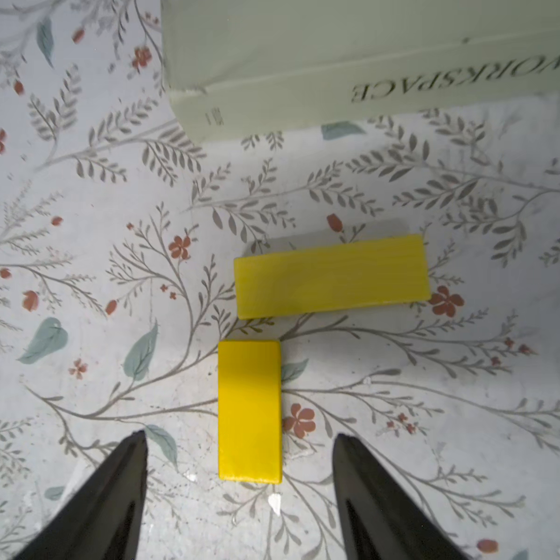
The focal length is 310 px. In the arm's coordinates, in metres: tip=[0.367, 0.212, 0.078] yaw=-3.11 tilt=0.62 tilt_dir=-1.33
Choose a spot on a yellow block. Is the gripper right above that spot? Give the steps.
Yellow block: at (249, 360)
Where the gripper would land: (262, 408)
Offset right in the picture ≈ -0.005 m
Offset up in the picture ≈ 0.021 m
Picture right, in the arm's axes = (cos(yaw), sin(yaw)) = (cos(-3.11), sin(-3.11)) = (-1.000, -0.032)
Picture up, in the arm's axes = (-sin(yaw), cos(yaw)) = (0.032, -1.000)
Move = offset right × picture right + offset up × picture up = -0.005 × (-1.000, -0.032) + 0.021 × (0.032, -1.000) = (0.006, -0.021) m
Target = tip + move = (0.367, 0.212) + (0.006, -0.021) = (0.373, 0.191) m
Distance to move = √(0.006² + (-0.021)²) = 0.022 m
Lined up (within 0.02 m)? 0.022 ≥ 0.02, so no
